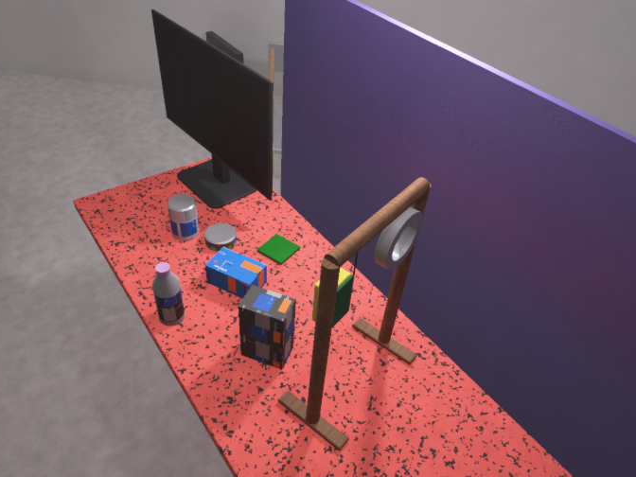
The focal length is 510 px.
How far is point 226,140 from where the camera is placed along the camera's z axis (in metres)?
1.420

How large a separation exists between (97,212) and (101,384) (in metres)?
0.970

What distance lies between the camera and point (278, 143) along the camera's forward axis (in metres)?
2.697

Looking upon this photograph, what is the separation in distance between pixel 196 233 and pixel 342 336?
0.499m

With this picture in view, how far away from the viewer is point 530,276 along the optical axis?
114.9cm

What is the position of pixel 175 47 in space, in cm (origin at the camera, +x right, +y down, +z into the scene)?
(-39.5, -52.8, 142.1)

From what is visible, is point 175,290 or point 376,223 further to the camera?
point 175,290

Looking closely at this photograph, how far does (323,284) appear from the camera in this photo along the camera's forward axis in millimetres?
743

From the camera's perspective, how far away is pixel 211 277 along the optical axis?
4.135ft

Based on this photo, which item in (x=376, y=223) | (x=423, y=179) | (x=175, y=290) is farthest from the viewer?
(x=175, y=290)

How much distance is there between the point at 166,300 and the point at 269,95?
516 millimetres

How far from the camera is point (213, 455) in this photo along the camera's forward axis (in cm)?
191.6

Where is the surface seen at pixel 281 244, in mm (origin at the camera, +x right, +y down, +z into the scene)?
(-99, 17, 1392)

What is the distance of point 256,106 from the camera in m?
1.234

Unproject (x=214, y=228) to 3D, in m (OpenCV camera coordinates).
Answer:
(-0.280, -0.027, 1.383)

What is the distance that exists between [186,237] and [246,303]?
42.9 centimetres

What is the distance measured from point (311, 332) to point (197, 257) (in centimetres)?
37.9

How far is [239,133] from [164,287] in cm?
47.2

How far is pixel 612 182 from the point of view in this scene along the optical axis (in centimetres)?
91.9

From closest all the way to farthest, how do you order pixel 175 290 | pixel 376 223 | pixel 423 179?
pixel 376 223, pixel 423 179, pixel 175 290

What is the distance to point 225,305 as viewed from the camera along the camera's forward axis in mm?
1234
